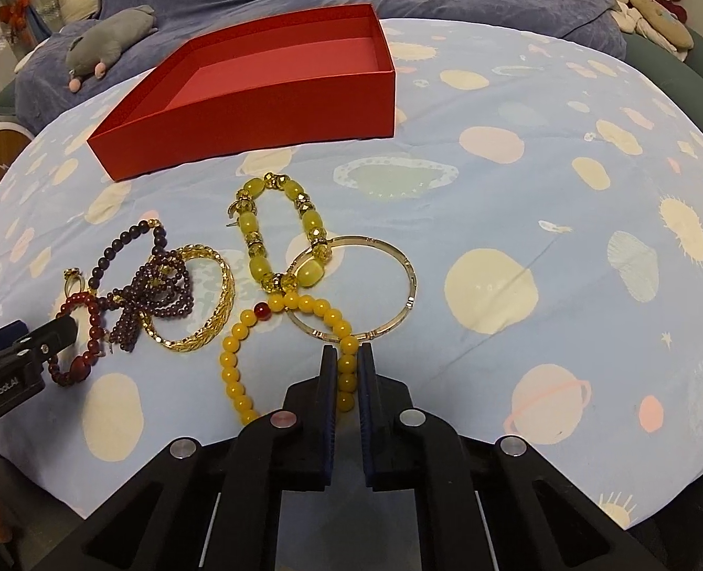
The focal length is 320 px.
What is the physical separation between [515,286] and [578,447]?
8.1 centimetres

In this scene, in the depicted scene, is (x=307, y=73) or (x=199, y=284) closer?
(x=199, y=284)

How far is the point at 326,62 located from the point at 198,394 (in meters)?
0.32

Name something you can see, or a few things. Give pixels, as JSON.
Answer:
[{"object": "empty red box", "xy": [261, 81]}, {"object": "yellow bracelet", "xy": [288, 343]}]

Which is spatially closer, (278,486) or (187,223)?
(278,486)

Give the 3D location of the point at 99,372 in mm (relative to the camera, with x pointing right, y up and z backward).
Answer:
(-138, -49, -135)

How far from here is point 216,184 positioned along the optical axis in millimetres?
195

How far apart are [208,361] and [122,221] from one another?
0.463 ft

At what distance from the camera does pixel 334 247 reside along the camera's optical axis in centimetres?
16.0

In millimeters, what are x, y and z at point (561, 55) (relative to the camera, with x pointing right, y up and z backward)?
(292, 313, -292)

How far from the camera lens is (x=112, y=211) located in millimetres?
199

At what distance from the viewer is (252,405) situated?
0.12 metres

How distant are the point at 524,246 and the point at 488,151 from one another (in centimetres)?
7.9

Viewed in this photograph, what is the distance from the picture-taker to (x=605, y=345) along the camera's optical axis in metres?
0.12

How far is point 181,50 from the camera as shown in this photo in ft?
0.92

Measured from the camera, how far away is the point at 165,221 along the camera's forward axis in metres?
0.18

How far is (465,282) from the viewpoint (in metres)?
0.14
